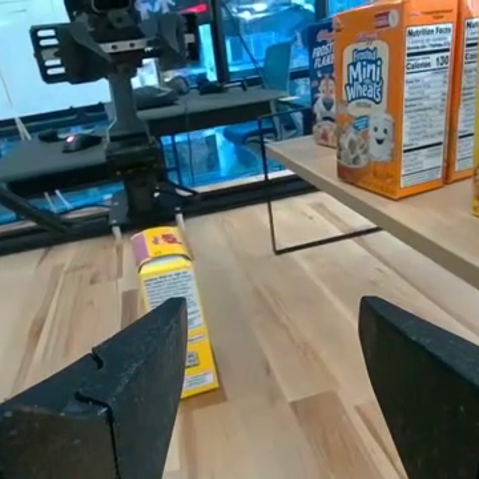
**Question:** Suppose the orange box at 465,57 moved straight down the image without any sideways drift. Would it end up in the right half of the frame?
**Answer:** Yes.

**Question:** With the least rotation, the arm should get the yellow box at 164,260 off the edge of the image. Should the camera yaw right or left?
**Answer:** Right.

